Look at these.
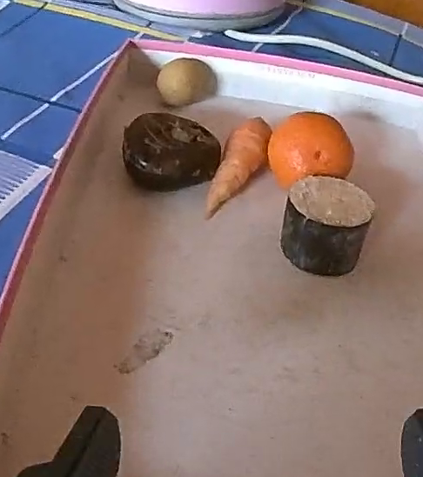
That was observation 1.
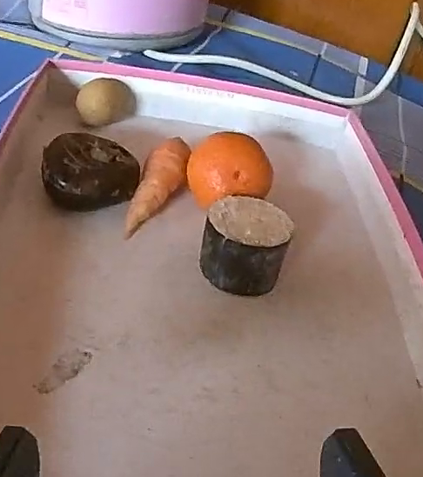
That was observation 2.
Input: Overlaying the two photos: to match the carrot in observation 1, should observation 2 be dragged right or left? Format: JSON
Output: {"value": "right"}
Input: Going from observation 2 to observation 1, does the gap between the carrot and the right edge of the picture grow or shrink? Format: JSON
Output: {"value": "shrink"}
